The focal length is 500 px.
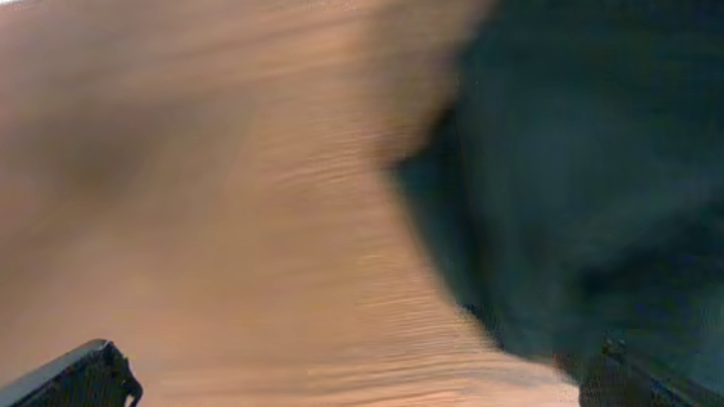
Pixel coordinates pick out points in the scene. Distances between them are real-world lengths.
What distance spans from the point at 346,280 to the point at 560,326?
156mm

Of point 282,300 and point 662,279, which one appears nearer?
point 662,279

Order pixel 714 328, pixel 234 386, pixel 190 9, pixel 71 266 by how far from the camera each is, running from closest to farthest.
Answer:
pixel 714 328 → pixel 234 386 → pixel 71 266 → pixel 190 9

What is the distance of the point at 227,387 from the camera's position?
0.375 meters

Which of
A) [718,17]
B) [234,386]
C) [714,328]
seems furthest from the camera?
[234,386]

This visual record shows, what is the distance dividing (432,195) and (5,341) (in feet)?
1.215

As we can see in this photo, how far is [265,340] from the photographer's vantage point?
0.379 metres

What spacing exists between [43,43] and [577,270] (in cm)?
51.1

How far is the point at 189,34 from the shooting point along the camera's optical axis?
45.2 centimetres

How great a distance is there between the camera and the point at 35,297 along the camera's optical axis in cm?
41.2

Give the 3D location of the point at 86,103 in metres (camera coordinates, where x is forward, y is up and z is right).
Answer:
(0.450, 0.093, -0.255)

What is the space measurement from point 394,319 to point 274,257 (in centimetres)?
10.4

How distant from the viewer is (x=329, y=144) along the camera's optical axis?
40.9cm

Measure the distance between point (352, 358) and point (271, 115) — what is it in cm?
20.9

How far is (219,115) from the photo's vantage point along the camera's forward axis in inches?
16.88

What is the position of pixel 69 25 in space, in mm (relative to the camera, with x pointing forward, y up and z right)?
(473, 175, -287)

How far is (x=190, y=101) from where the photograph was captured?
0.435m

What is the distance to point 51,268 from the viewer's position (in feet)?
1.365

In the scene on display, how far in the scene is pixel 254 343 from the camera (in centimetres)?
38.0

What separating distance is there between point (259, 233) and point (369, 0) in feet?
0.740

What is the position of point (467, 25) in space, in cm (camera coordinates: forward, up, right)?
(41.7, 15.1, 8.9)

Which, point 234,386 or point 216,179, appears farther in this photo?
point 216,179

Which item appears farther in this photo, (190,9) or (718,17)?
(190,9)
